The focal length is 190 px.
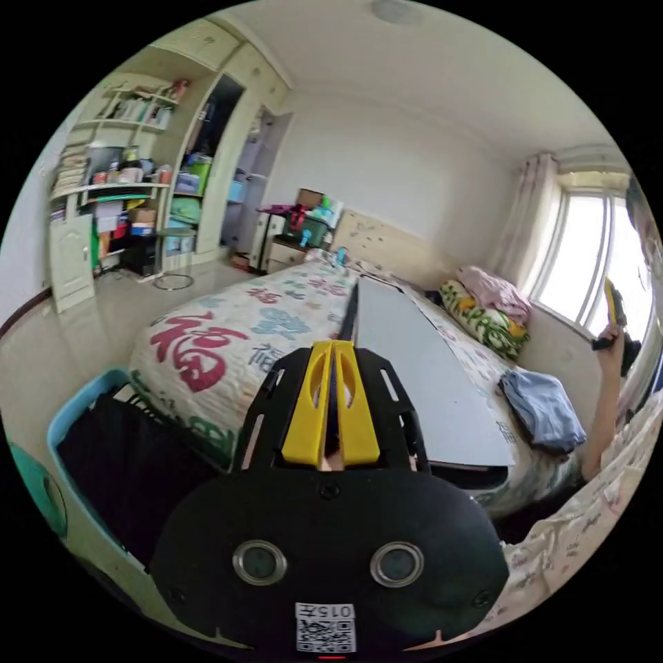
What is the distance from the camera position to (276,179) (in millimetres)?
2626

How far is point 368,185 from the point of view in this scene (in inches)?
98.69

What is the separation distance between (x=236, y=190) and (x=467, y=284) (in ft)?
13.480

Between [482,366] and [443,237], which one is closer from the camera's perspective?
[482,366]

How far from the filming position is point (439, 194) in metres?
2.343

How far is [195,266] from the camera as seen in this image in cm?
254.5

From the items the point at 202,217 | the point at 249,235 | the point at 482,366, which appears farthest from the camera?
the point at 249,235

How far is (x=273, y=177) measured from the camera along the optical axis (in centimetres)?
261.3

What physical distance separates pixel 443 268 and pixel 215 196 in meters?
3.821

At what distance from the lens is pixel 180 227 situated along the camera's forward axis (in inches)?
79.80

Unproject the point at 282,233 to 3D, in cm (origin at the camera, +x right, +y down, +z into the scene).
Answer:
(-78.0, -158.7, 263.7)

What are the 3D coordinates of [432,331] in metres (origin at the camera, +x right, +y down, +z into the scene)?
(0.646, -0.045, 1.173)

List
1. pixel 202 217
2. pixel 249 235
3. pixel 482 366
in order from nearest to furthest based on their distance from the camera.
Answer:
pixel 482 366 → pixel 202 217 → pixel 249 235

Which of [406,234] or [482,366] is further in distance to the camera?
[406,234]

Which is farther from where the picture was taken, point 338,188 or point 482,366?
point 338,188

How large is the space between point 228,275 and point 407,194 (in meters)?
3.077

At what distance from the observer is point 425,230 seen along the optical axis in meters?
2.642

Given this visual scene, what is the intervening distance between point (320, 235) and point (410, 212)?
1500 mm

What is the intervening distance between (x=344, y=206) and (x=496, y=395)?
316.7 cm

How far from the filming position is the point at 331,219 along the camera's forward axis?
104.06 inches

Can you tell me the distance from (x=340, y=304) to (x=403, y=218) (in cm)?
252.9

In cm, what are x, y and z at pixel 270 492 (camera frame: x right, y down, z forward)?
(-1.9, 4.5, 4.5)

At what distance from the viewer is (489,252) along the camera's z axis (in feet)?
8.193
